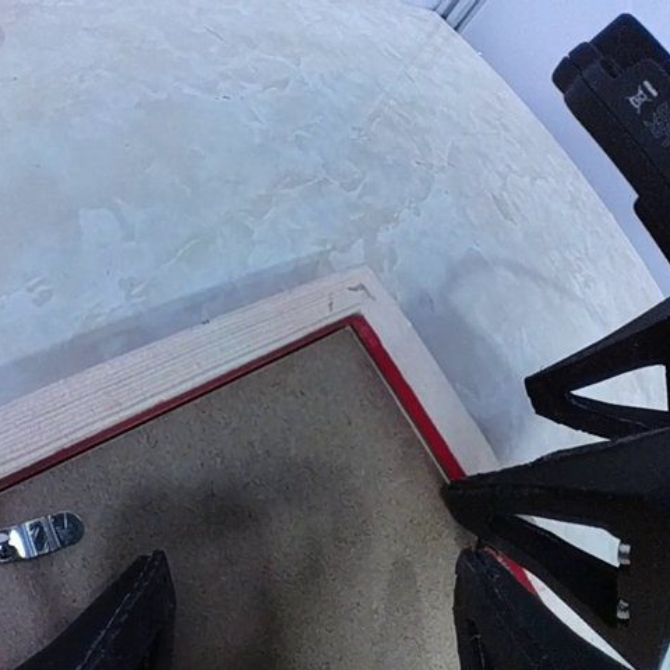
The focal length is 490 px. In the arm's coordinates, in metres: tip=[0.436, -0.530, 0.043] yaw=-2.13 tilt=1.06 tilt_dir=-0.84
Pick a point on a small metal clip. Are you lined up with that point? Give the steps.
Small metal clip: pixel (42, 536)
Where the gripper would land if lowered straight down: (278, 583)
Gap right in the image ≈ -0.055 m
Gap up in the image ≈ 0.005 m
Image right, in the arm's axes = (cos(yaw), sin(yaw)) = (cos(-2.13), sin(-2.13)) = (-0.531, -0.848)
Image up, in the arm's axes = (-sin(yaw), cos(yaw)) = (0.848, -0.531)
Move = gap right × image right + gap up × image up = -0.055 × (-0.531, -0.848) + 0.005 × (0.848, -0.531) = (0.033, 0.044) m
Goal = tip + move = (0.436, -0.530) + (0.033, 0.044) = (0.469, -0.486) m
Length of the move = √(0.033² + 0.044²) = 0.055 m
Lined up (within 0.02 m)? 0.055 ≥ 0.02, so no
